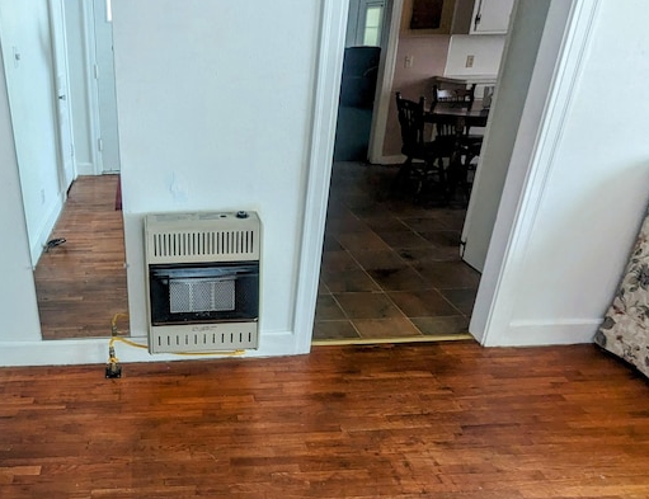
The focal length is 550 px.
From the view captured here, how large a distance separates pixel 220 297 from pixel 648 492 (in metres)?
1.64

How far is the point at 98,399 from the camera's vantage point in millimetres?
2061

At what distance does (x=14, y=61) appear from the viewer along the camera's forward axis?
1847mm

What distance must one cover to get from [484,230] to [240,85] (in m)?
1.88

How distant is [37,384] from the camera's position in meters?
2.11

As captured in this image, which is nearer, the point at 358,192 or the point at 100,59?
the point at 100,59

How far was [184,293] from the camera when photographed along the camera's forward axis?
6.82 feet

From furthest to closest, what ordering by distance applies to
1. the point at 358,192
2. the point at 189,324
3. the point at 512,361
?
the point at 358,192 → the point at 512,361 → the point at 189,324

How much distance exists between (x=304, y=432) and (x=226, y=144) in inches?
42.7

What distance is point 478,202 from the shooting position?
3.29 m

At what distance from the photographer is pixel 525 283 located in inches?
98.9

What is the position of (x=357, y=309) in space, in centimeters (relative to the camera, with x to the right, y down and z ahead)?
(17, 31, 286)

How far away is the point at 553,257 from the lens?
2477mm

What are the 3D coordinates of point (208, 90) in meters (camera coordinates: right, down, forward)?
(-0.40, -0.55, 1.94)

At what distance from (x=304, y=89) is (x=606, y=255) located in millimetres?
1575

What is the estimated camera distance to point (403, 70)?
5.49 m

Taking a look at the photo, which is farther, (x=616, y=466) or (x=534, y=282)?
(x=534, y=282)

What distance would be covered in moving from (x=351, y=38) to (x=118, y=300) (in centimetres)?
834

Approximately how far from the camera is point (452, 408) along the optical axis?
2165 millimetres

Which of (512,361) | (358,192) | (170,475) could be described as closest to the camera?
(170,475)

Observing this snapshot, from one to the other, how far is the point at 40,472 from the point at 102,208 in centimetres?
99

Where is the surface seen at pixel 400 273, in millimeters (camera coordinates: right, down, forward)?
(458, 146, 3322)
